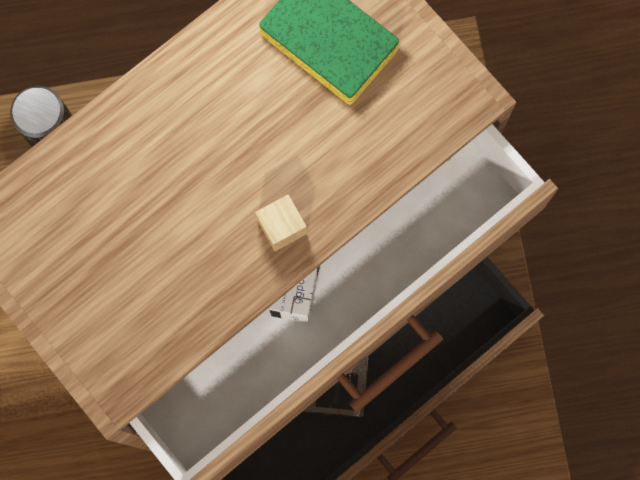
What's the camera's distance to the sponge at pixel <331, 42>?
1. 117.8 cm
2. 58.4 cm
3. 29.0 cm
1

With the gripper opened to 7 cm, will the cube at pixel <281, 222> fit between the fingers?
1. No
2. Yes
2

